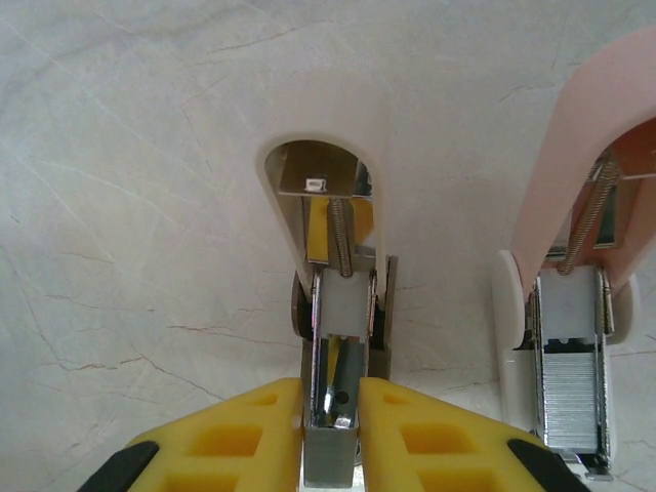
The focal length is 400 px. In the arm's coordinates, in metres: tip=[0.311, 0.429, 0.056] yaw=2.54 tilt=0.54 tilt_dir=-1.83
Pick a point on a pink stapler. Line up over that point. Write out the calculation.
Pink stapler: at (566, 286)
Where the gripper would land: (343, 377)
Error right in the picture ≈ 0.057 m
Error up in the picture ≈ 0.025 m
Picture right, in the arm's axes = (cos(yaw), sin(yaw)) = (cos(2.54), sin(2.54)) = (-0.824, 0.566)
Picture up, in the arm's axes = (-sin(yaw), cos(yaw)) = (-0.566, -0.824)
Move = error right × picture right + error up × picture up = 0.057 × (-0.824, 0.566) + 0.025 × (-0.566, -0.824) = (-0.061, 0.012) m
New position = tip + move = (0.311, 0.429) + (-0.061, 0.012) = (0.250, 0.441) m
Length of the move = √((-0.061)² + 0.012²) = 0.062 m
Lined up before the move (within 0.02 m)? 0.062 ≥ 0.02, so no
